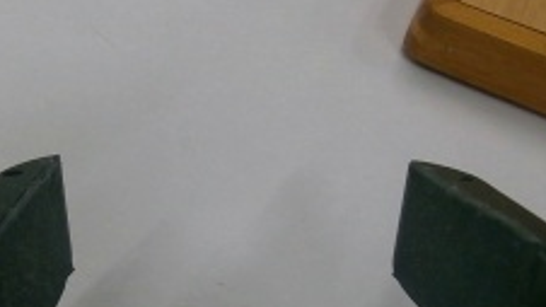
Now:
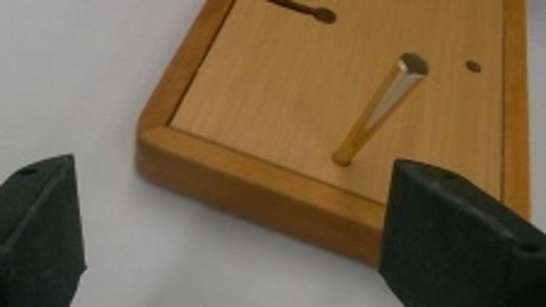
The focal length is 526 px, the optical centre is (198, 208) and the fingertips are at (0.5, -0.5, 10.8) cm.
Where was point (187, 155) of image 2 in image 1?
[484, 30]
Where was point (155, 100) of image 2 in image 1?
out of view
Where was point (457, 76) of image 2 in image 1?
out of view
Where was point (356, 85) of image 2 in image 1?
out of view
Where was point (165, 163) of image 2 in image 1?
[453, 39]
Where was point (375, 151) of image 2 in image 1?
out of view
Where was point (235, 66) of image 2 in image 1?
out of view
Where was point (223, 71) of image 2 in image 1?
out of view
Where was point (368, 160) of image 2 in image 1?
out of view
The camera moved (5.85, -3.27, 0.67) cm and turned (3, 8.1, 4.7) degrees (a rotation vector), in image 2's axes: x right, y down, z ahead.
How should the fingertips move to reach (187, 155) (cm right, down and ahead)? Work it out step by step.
Same point in image 1: (484, 30)
Lens distortion: small
Without the rotation = (484, 30) rotated by (-3, -8.1, -4.7) degrees = (377, 52)
Disparity in x = 377 - 187 = 190 px
Pixels from centre = 377 - 198 = 179 px
Depth = (focal length * move right - pixels from centre * move ahead) / disparity = (526 * 5.85 - 179 * 0.67) / 190 = (3077.1 - 119.93) / 190 = 2957.17 / 190 = 15.6 cm
Right of the camera = (x - centre x) * depth / focal length = (187 - 198) * 15.6 / 526 = -0.3 cm
Down from the camera = (y - centre y) * depth / focal length = (155 - 208) * 15.6 / 526 = -1.6 cm
Offset = (right, down, depth) - fingertips = (-0.3, -1.6, 15.6) - (0.5, -0.5, 10.8) = (-0.8, -1.1, 4.8) cm
Between the fingers? no
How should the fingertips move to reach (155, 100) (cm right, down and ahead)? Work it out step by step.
Same point in image 1: out of view, so can't triangulate
Depth ≈ 16.3 cm
Right of the camera = (x - centre x) * depth / focal length = (155 - 198) * 16.3 / 526 = -1.3 cm
Down from the camera = (y - centre y) * depth / focal length = (100 - 208) * 16.3 / 526 = -3.3 cm
Offset = (right, down, depth) - fingertips = (-1.3, -3.3, 16.3) - (0.5, -0.5, 10.8) = (-1.8, -2.8, 5.5) cm
Between the fingers? no
